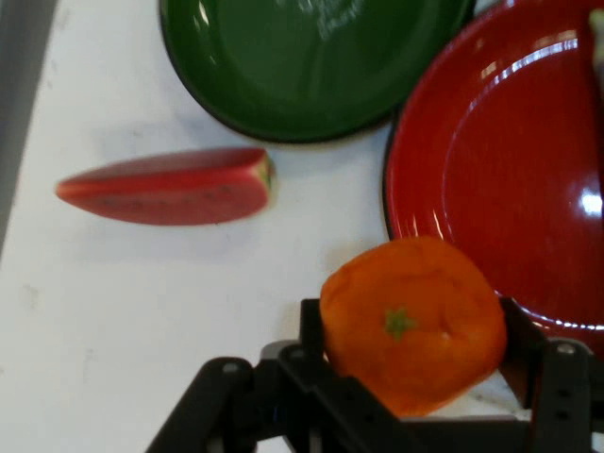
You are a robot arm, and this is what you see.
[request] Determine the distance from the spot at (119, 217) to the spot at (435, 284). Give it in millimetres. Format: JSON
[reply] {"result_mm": 308}
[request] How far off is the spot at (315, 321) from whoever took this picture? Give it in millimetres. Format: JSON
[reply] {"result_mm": 164}
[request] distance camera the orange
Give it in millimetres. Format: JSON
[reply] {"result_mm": 151}
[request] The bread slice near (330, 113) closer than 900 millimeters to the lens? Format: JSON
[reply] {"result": null}
